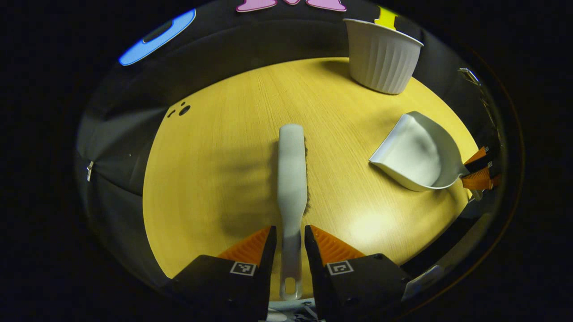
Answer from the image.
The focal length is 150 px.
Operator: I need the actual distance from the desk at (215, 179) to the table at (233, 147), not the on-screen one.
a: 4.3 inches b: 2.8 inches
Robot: b
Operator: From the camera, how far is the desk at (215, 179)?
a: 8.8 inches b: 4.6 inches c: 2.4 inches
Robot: a
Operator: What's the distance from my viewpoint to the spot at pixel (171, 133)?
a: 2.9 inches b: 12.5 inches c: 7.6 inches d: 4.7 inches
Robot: b
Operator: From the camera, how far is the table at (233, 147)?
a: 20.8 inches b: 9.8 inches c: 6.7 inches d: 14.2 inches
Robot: b
